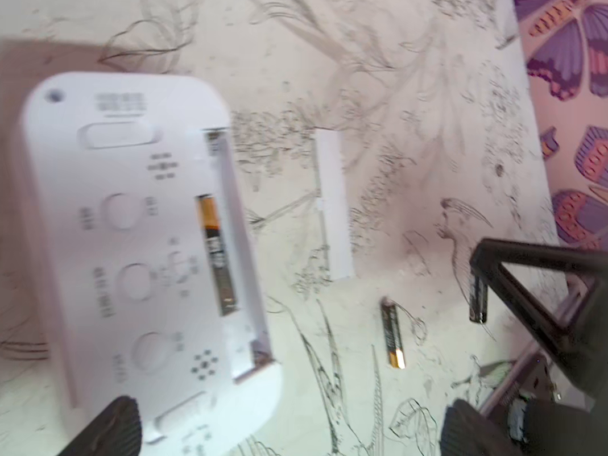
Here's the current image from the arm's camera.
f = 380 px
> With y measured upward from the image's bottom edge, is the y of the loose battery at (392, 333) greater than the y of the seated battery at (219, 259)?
no
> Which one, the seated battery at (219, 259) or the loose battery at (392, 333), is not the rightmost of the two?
the seated battery
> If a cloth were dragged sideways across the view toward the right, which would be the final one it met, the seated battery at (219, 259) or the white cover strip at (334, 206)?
the white cover strip
